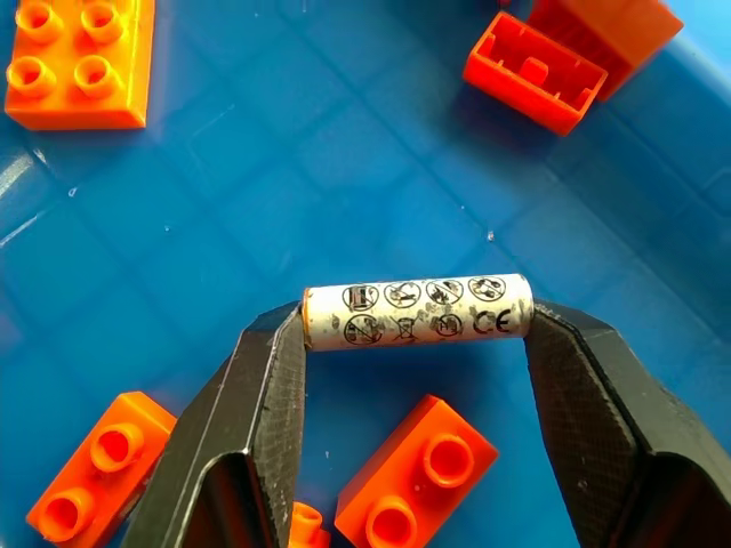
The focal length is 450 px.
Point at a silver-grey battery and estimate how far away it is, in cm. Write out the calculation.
Location: (417, 312)
Edges: (302, 320), (532, 303)
Span in the image = √((532 − 302)² + (320 − 303)²) = 231 px
Physical span ≈ 4.9 cm
Depth = focal length × physical span ÷ span in the image = 450 × 4.9 ÷ 231 = 9.5 cm
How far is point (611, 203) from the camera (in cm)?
11.6
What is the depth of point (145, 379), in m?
0.103
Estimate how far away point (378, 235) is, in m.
0.112
